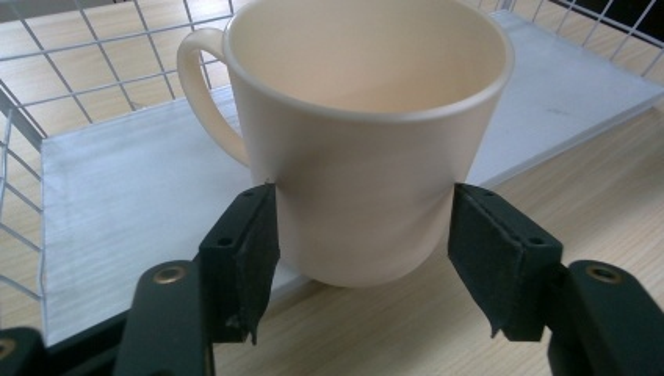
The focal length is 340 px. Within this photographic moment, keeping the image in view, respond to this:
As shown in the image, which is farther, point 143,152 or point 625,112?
point 625,112

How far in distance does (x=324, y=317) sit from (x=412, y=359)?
0.133 feet

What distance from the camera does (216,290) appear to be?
7.1cm

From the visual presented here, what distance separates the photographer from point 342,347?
14.3 cm

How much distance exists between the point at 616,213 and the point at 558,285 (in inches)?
6.70

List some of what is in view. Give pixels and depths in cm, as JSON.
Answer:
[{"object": "white liner", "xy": [118, 204], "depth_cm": 17.0}]

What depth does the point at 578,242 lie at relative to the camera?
0.18 metres

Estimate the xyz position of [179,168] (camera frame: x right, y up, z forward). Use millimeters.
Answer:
(-84, 11, 187)

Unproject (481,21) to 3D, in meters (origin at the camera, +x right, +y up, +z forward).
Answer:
(0.044, 0.050, 0.100)

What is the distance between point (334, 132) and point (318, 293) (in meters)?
0.10

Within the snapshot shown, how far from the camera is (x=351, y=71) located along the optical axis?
16.1cm

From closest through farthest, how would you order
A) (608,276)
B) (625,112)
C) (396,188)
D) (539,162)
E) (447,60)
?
(608,276) < (396,188) < (447,60) < (539,162) < (625,112)

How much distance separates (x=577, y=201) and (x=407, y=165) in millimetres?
173

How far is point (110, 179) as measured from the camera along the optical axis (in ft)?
0.59

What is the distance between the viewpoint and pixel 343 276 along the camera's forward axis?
0.446ft

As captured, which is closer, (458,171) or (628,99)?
(458,171)

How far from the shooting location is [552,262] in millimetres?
69

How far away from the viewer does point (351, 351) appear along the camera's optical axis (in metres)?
0.14
